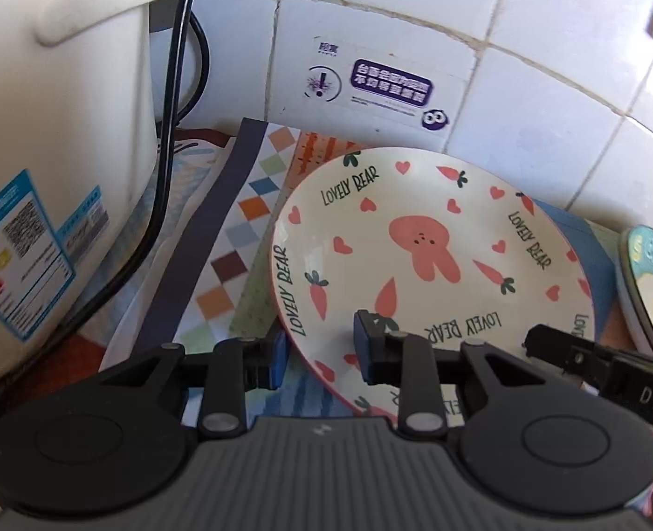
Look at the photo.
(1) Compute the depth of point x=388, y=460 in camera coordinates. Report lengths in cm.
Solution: 5.3 cm.
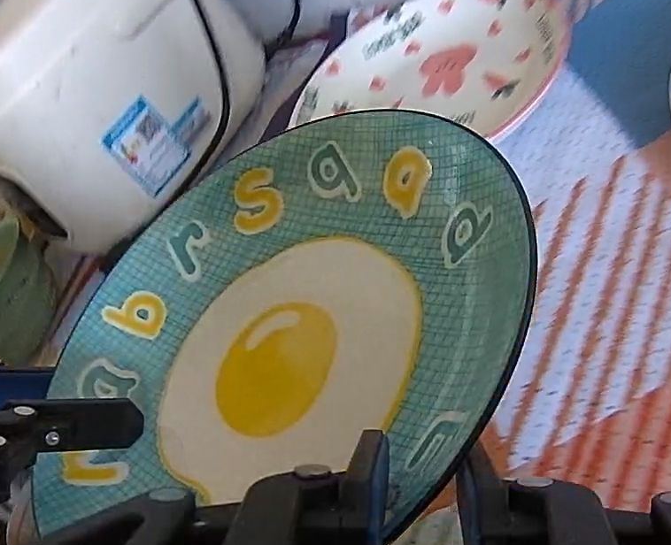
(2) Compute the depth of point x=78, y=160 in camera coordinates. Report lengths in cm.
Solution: 46.1 cm.
